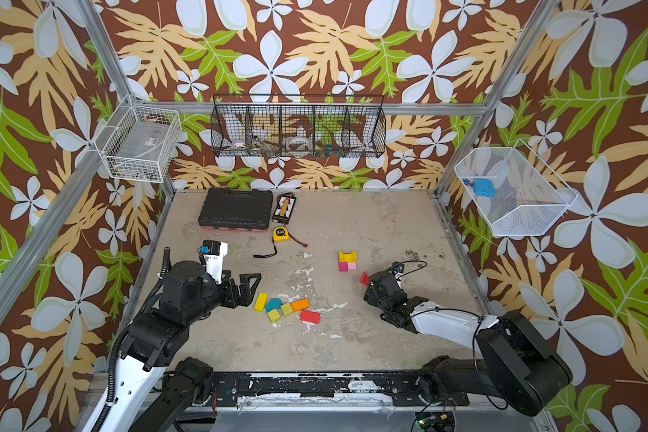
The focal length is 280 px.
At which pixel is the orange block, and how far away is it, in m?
(304, 304), 0.906 m
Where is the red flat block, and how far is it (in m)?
(305, 316), 0.888 m
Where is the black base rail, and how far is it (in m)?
(393, 389), 0.753 m
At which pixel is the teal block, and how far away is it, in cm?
(273, 303), 88.2 cm
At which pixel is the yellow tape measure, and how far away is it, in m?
(281, 234), 1.055 m
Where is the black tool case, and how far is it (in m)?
(233, 213), 1.101 m
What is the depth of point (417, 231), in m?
1.097
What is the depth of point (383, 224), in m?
1.124
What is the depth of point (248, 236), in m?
1.080
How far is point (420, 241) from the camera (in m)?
1.070
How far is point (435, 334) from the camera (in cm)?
59.4
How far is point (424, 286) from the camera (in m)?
0.952
